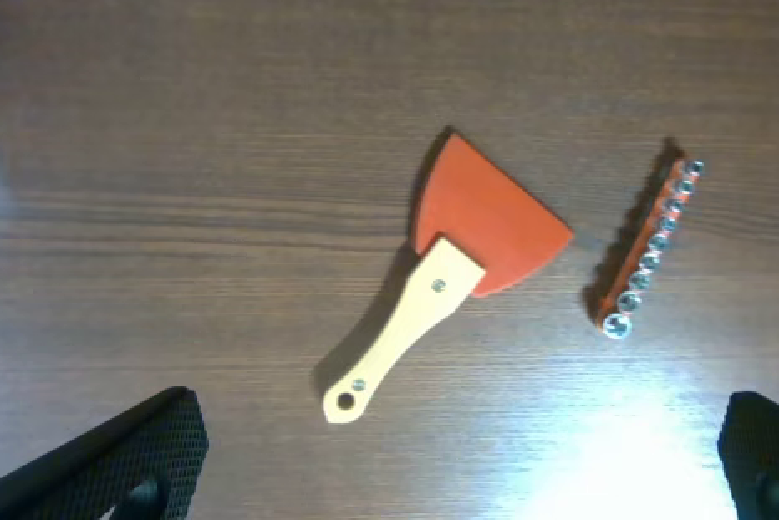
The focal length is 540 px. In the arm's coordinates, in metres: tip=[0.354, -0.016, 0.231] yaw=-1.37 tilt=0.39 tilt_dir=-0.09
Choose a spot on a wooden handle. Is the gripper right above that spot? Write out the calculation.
Wooden handle: at (445, 278)
Going straight down, the gripper lands at: (413, 253)
Offset right in the image ≈ 0.019 m
Offset up in the image ≈ -0.014 m
Image right, in the arm's axes = (cos(yaw), sin(yaw)) = (cos(-1.37), sin(-1.37)) = (0.199, -0.980)
Image up, in the arm's axes = (-sin(yaw), cos(yaw)) = (0.980, 0.199)
Move = offset right × image right + offset up × image up = 0.019 × (0.199, -0.980) + (-0.014) × (0.980, 0.199) = (-0.010, -0.021) m
Goal = tip + move = (0.354, -0.016) + (-0.010, -0.021) = (0.344, -0.037) m
Distance to move = √((-0.010)² + (-0.021)²) = 0.023 m
Lined up (within 0.02 m)? 0.023 ≥ 0.02, so no
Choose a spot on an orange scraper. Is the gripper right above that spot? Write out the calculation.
Orange scraper: at (488, 234)
Going straight down, the gripper lands at: (413, 253)
Offset right in the image ≈ 0.045 m
Offset up in the image ≈ 0.011 m
Image right, in the arm's axes = (cos(yaw), sin(yaw)) = (cos(-1.37), sin(-1.37)) = (0.199, -0.980)
Image up, in the arm's axes = (-sin(yaw), cos(yaw)) = (0.980, 0.199)
Move = offset right × image right + offset up × image up = 0.045 × (0.199, -0.980) + 0.011 × (0.980, 0.199) = (0.020, -0.042) m
Goal = tip + move = (0.354, -0.016) + (0.020, -0.042) = (0.374, -0.058) m
Distance to move = √(0.020² + (-0.042)²) = 0.047 m
Lined up (within 0.02 m)? 0.047 ≥ 0.02, so no
